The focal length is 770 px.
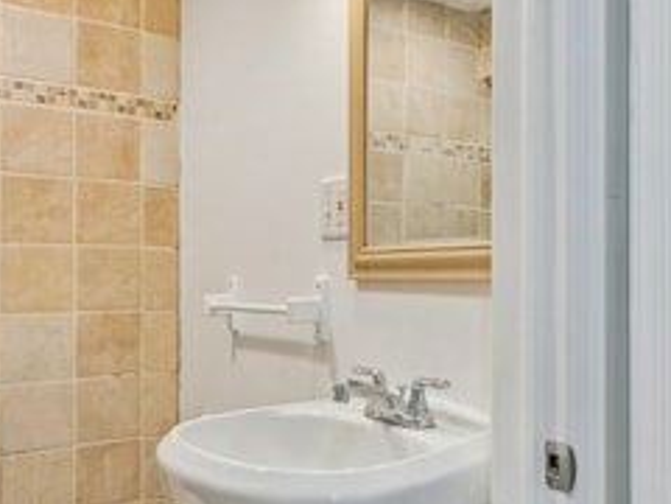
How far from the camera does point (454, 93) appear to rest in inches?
57.3

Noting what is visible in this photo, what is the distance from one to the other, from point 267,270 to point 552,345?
1102 millimetres

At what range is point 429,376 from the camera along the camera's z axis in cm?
142

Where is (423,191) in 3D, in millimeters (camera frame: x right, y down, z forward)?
(177, -115, 1483)

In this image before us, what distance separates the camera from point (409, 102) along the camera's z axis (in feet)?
5.02

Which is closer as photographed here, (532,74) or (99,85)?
(532,74)

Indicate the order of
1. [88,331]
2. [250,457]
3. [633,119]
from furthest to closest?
[88,331], [250,457], [633,119]

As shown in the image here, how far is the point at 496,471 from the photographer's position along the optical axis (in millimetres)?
1004

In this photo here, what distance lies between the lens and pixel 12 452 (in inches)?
83.9

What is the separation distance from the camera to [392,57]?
1555mm

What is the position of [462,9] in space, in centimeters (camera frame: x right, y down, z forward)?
(24, -45, 142)

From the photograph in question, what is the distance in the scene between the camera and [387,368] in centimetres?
152

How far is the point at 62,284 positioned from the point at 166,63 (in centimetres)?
70

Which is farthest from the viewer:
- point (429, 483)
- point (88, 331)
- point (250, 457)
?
point (88, 331)

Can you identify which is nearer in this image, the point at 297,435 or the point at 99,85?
the point at 297,435

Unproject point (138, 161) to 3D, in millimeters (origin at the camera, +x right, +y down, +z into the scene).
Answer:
(-549, -259, 2306)

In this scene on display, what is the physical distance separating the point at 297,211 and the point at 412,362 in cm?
53

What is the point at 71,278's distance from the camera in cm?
221

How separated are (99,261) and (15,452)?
21.2 inches

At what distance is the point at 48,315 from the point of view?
218 centimetres

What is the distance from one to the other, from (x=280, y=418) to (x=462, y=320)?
0.41 metres

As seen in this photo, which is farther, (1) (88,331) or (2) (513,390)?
(1) (88,331)

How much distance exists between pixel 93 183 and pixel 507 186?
1535 millimetres
